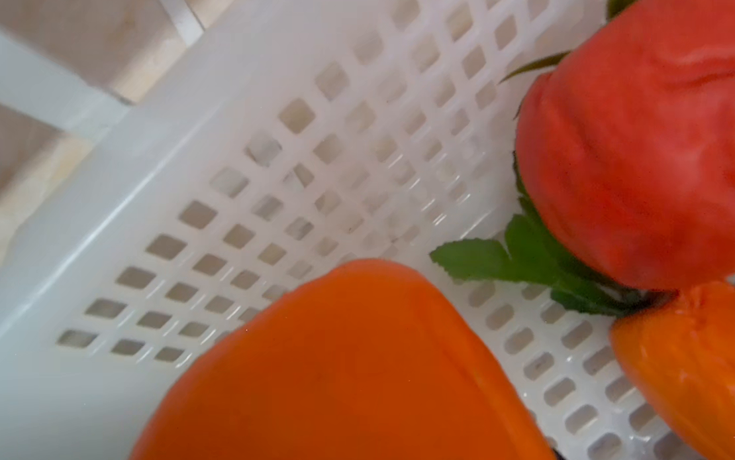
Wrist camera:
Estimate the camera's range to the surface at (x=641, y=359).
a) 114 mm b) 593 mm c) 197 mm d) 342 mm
a
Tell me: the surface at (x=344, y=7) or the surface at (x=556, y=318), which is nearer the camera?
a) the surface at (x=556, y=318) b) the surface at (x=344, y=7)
b
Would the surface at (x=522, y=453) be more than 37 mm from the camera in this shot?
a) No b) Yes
b
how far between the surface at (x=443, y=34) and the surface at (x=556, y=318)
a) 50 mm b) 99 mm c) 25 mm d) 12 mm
b
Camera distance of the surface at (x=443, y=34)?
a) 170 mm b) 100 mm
b
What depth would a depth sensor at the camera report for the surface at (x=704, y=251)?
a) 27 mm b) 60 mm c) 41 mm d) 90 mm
d
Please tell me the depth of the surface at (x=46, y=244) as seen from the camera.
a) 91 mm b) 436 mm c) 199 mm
a
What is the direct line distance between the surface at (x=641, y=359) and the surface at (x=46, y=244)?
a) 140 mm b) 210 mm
a
